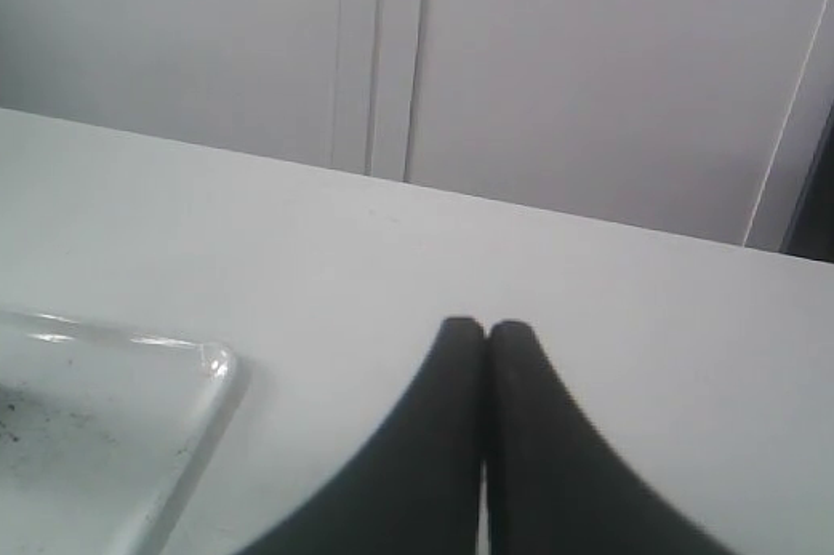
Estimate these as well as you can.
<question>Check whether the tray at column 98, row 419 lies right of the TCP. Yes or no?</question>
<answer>no</answer>
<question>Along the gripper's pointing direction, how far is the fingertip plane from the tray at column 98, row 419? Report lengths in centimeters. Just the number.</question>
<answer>30.0</answer>
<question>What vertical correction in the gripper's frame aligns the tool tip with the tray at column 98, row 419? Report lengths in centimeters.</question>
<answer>down 23.9</answer>
